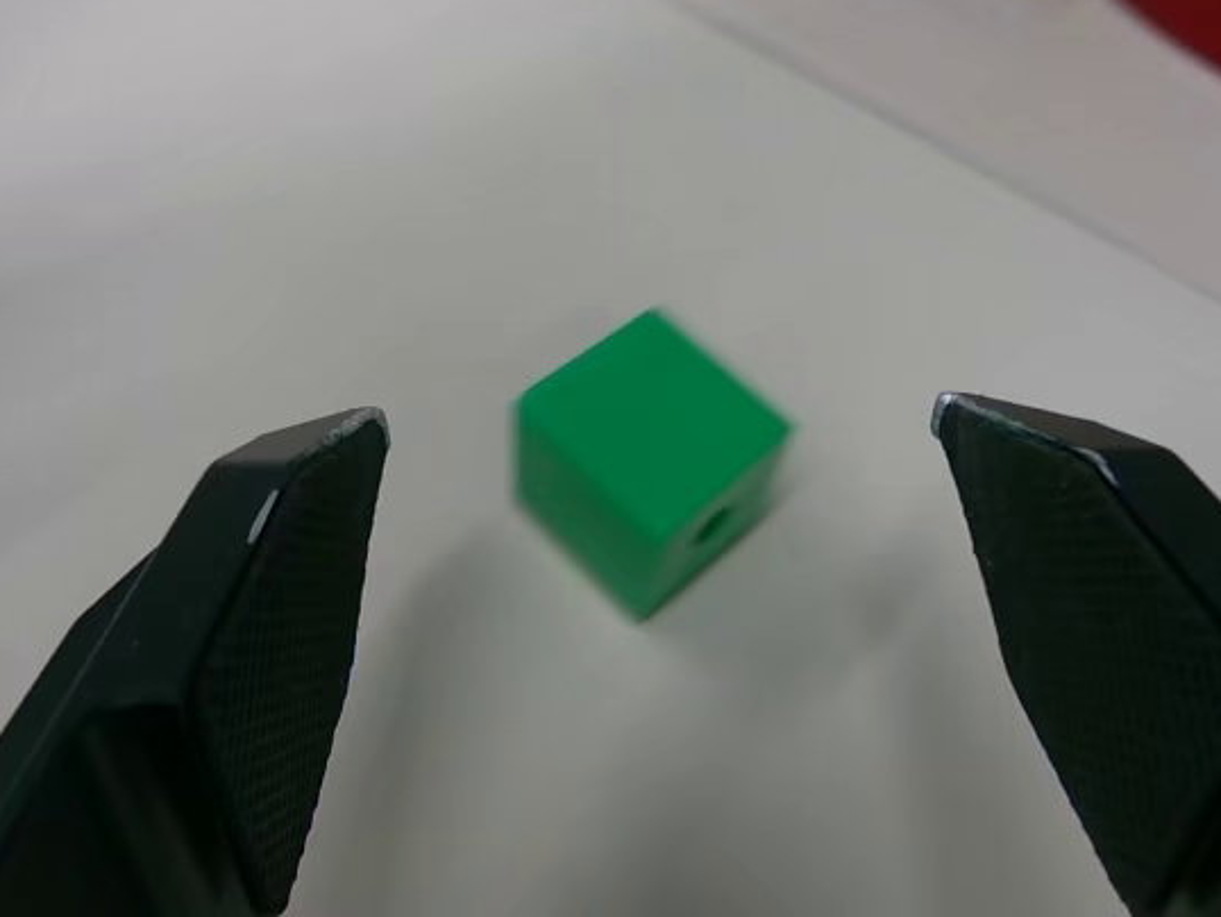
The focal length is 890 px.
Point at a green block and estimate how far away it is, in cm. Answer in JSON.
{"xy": [652, 459], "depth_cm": 12.6}
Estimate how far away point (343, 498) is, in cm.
8.7
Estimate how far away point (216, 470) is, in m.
0.074
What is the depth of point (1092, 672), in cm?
7.4
